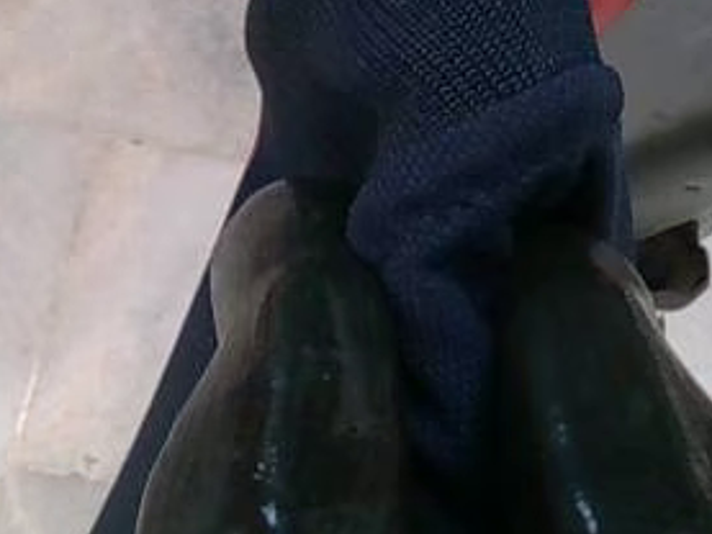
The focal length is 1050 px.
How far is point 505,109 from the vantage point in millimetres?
72

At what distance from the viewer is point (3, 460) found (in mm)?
765

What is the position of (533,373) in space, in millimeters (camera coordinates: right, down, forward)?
(11, 7, 67)

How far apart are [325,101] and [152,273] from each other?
0.74 metres

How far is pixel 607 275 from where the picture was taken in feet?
0.24

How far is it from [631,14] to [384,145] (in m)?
0.28

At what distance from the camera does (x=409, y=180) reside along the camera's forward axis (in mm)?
72

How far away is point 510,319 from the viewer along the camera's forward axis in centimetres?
7.1

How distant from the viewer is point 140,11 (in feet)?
2.83

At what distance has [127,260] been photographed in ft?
2.65

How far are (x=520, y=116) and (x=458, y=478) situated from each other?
0.03m

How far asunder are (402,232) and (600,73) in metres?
0.02

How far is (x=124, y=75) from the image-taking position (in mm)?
846

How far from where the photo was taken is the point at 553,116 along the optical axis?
72mm

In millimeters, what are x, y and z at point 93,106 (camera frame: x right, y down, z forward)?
(-216, -131, 837)

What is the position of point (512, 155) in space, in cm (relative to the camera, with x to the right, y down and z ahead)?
(1.1, -0.8, 7.2)

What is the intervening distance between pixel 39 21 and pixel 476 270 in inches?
33.49
